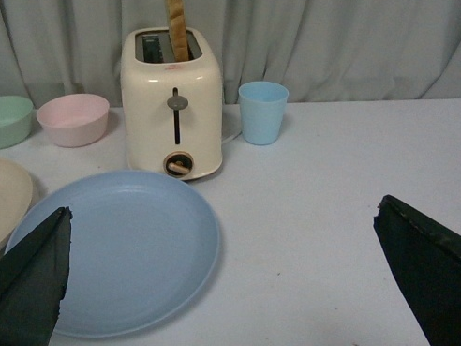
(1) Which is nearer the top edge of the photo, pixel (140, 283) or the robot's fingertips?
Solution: The robot's fingertips
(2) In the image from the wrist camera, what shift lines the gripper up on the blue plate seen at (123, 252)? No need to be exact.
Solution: Left: 7 centimeters, then down: 25 centimeters
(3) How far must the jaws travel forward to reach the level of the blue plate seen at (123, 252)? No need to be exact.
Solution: 20 centimeters
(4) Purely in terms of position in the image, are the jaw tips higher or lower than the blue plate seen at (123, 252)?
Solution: Higher
